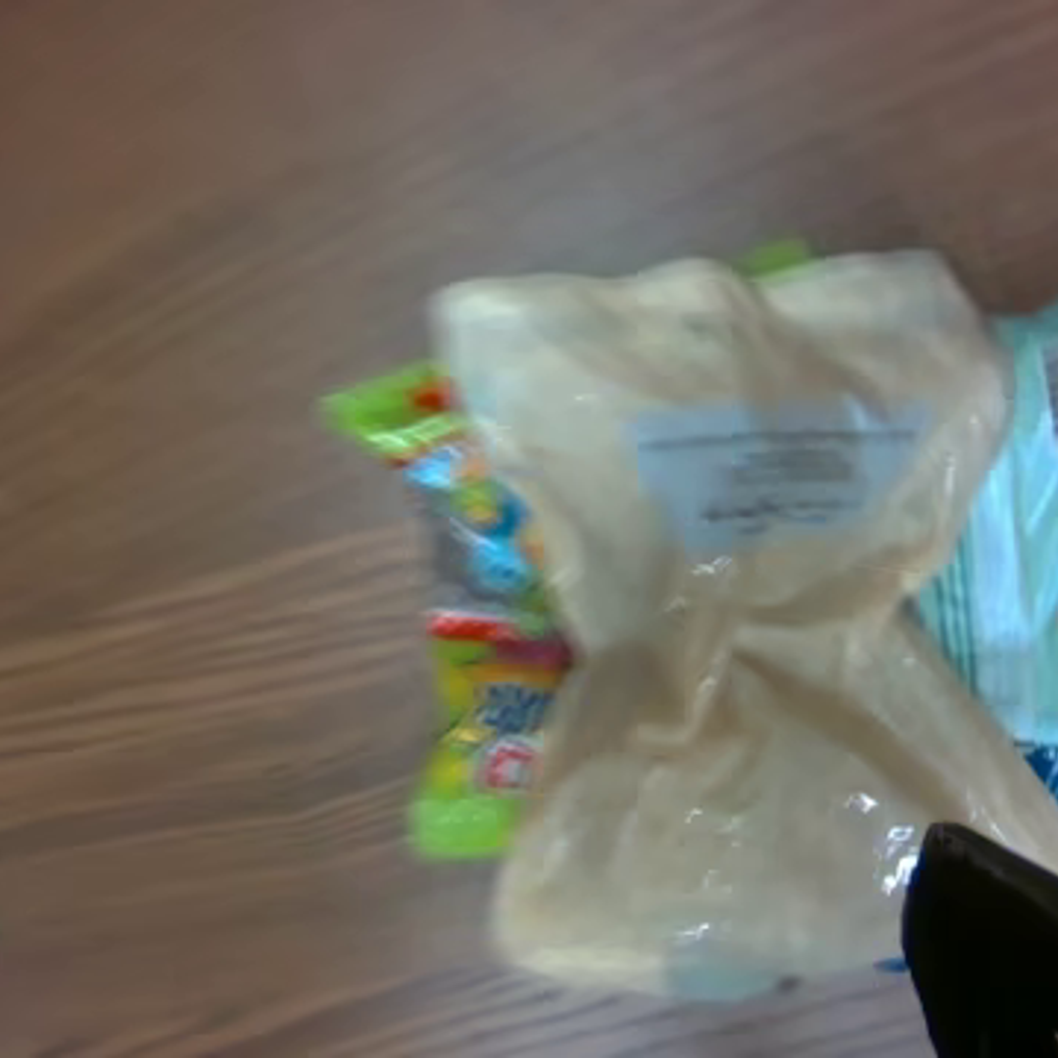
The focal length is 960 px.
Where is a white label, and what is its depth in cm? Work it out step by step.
Pixel: (753, 471)
Edge pixels: (643, 481), (899, 471)
Size in pixels = √((899 − 643)² + (481 − 471)²) = 256 px
True size ≈ 6.4 cm
Distance = focal length × true size / size in pixels = 960 × 6.4 / 256 = 24.0 cm
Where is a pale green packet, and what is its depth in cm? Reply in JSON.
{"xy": [1033, 606], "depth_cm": 24.4}
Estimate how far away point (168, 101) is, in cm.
31.5
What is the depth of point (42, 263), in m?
0.334
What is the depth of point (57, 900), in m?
0.377
